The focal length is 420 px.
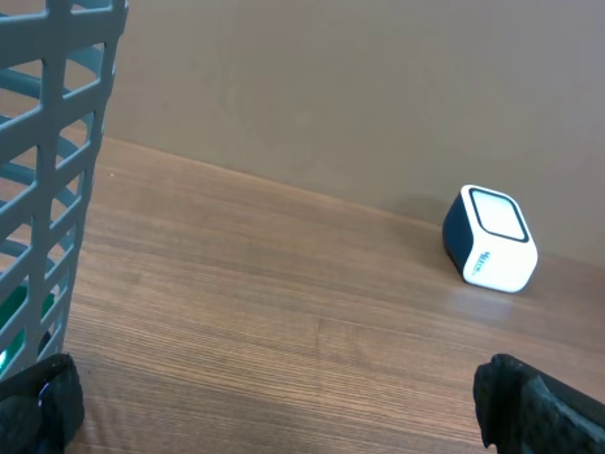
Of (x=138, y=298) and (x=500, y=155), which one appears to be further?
(x=500, y=155)

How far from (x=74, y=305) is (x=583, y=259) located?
0.744 m

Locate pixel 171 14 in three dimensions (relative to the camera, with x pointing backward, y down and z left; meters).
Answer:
(-0.529, -0.270, 0.168)

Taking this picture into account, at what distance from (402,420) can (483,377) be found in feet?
0.819

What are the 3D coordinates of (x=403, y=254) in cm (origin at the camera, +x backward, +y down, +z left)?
(-55.5, 3.6, -13.1)

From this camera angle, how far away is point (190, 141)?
2.007 feet

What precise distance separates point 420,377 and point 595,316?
33.5 cm

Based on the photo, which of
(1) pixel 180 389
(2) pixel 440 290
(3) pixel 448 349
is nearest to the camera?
(1) pixel 180 389

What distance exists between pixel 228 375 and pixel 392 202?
1.387ft

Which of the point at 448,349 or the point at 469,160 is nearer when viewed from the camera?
the point at 448,349

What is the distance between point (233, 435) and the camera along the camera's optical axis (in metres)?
0.272

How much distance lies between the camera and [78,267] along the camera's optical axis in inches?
14.22

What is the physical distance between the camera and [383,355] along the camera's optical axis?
0.379 m

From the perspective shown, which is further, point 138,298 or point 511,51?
point 511,51

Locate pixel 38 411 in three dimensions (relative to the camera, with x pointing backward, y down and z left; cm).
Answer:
(-7.9, 3.6, 5.1)

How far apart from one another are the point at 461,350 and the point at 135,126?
1.681 ft

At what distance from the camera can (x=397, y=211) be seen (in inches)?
26.16

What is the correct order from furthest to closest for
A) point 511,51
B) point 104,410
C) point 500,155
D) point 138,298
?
point 500,155 > point 511,51 > point 138,298 > point 104,410

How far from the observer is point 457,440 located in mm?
322

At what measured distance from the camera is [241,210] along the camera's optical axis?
1.743ft

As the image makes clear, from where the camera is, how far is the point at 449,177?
63.5 cm

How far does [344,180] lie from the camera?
63.9 cm

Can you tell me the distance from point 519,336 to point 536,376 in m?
0.443
